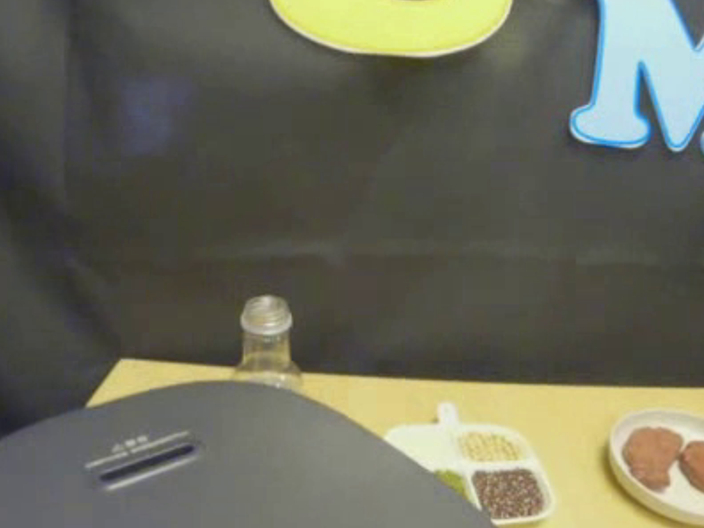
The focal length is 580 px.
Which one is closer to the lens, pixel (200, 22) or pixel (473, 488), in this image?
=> pixel (473, 488)
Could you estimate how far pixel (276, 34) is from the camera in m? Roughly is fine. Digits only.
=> 0.65
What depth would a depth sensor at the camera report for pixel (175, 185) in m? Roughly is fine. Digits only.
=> 0.70
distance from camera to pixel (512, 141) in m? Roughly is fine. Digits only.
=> 0.73
